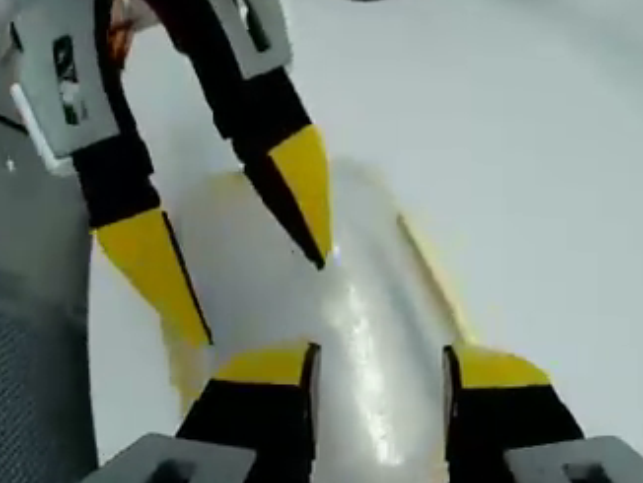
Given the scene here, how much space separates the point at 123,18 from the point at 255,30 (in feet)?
2.170

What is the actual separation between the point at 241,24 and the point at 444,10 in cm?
39.3

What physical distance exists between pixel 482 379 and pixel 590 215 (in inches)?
8.58

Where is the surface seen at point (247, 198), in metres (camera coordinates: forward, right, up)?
(0.286, -0.051, 0.029)

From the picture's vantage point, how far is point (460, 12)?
1.347 ft

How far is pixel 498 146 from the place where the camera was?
29.0 cm

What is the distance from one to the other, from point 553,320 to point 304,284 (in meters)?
0.147

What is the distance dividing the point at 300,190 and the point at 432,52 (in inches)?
12.08

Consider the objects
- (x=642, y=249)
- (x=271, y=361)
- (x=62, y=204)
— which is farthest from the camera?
(x=62, y=204)

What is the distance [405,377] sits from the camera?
0.210 m

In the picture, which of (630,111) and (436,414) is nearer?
(436,414)

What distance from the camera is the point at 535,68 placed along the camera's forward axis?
34.1 cm

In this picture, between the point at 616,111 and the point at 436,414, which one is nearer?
the point at 436,414

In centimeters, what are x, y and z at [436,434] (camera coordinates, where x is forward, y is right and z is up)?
(19.2, 5.4, -10.1)

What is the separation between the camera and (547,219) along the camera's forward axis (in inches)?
9.85

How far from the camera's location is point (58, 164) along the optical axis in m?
0.097

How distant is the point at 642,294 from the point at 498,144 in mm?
156

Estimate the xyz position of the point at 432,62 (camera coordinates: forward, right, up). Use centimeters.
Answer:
(35.8, 10.4, 16.8)

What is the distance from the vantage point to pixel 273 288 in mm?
247

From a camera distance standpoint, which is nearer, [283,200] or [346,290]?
[283,200]

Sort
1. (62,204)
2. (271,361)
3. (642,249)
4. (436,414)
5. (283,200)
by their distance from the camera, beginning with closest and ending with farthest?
(271,361)
(283,200)
(436,414)
(642,249)
(62,204)

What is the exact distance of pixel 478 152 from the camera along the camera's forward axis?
289 millimetres

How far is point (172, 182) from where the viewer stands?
30.6cm
